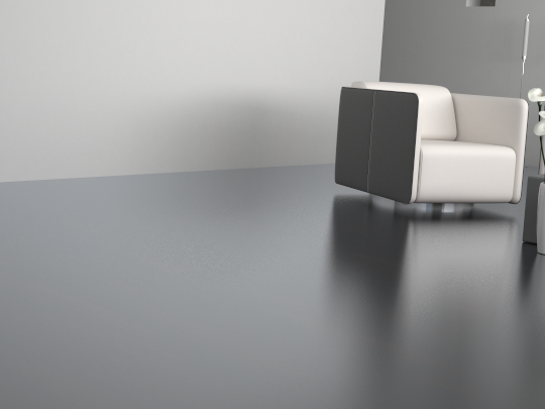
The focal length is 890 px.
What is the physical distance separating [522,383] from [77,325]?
1172 millimetres

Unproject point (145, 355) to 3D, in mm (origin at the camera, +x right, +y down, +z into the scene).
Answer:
(-316, 375, 2240)

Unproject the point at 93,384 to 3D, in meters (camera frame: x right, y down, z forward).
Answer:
(-0.40, 0.40, 2.02)

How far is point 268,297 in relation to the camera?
2895 mm

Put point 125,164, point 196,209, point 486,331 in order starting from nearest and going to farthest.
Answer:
point 486,331 → point 196,209 → point 125,164

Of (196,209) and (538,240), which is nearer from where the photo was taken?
(538,240)

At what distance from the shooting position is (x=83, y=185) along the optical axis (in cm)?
515

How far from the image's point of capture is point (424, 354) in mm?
2411

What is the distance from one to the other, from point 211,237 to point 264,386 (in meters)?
1.78

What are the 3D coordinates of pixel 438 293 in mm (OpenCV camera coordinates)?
(572, 303, 3113)

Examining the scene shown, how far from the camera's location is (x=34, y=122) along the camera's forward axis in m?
5.16

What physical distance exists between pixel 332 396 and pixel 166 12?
4.18 m

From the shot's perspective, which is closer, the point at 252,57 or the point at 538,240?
the point at 538,240

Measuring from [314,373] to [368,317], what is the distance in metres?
0.57

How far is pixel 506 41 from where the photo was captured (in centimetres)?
843

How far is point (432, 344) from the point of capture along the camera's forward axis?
8.23ft

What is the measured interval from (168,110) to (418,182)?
6.22ft

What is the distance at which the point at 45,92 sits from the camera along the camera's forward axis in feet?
17.0

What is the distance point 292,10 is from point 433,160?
7.69 feet

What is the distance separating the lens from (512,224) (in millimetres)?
4755

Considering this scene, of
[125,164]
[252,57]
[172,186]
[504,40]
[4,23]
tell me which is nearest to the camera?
[4,23]

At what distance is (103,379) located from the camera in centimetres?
206
